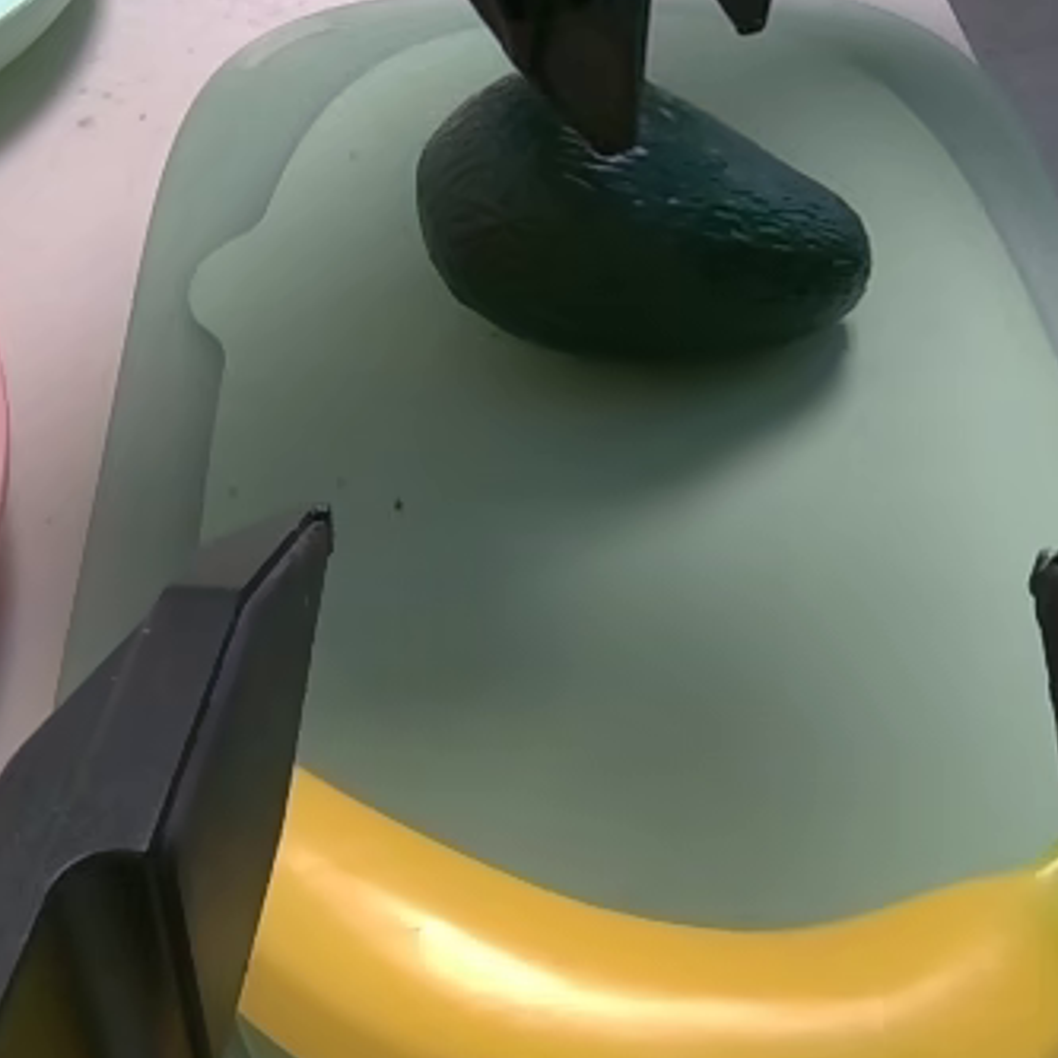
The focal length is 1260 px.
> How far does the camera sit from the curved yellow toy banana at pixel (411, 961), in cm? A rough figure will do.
about 16 cm
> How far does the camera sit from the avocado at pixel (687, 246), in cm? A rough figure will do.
about 24 cm
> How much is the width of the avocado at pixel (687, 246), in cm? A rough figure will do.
about 5 cm
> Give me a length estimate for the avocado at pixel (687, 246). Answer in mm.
about 91 mm
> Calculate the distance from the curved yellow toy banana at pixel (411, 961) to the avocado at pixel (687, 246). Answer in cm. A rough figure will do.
about 14 cm
